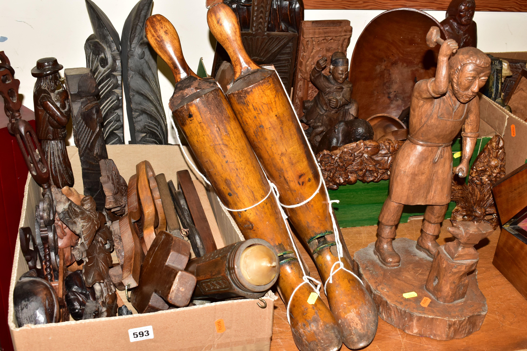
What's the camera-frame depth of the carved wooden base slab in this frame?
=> 806 mm
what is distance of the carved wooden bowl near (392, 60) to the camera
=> 1124 mm
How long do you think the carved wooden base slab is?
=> 196 mm
